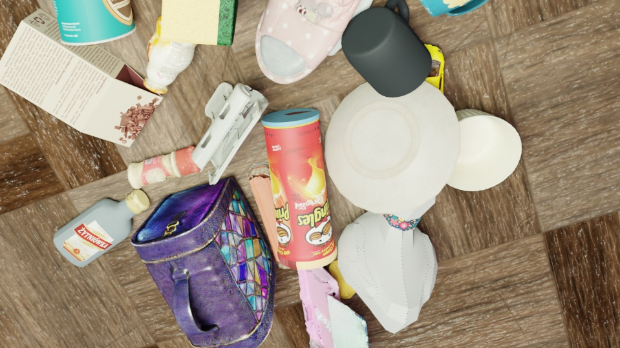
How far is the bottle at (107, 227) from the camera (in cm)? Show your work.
Edges: (61, 255), (146, 194)
Real size parallel to the image plane: about 16.3 cm
Size in the image = sqrt((146 - 61)^2 + (255 - 194)^2) = 105 px
Focal length: about 590 px
Depth = focal length * real size / size in the image = 590 * 16.3 / 105 = 91.6 cm
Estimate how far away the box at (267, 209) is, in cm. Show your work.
Edges: (261, 162), (283, 268)
Real size parallel to the image plane: about 16.6 cm
Size in the image = sqrt((283 - 261)^2 + (268 - 162)^2) = 108 px
Depth = focal length * real size / size in the image = 590 * 16.6 / 108 = 90.7 cm
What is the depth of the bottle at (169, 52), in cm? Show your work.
Edges: (192, 43), (153, 92)
Real size parallel to the image plane: about 8.4 cm
Size in the image = sqrt((192 - 153)^2 + (92 - 43)^2) = 63 px
Depth = focal length * real size / size in the image = 590 * 8.4 / 63 = 78.7 cm
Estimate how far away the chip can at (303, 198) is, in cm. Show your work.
Edges: (290, 108), (310, 269)
Real size parallel to the image plane: about 22.9 cm
Size in the image = sqrt((310 - 290)^2 + (269 - 108)^2) = 162 px
Depth = focal length * real size / size in the image = 590 * 22.9 / 162 = 83.4 cm
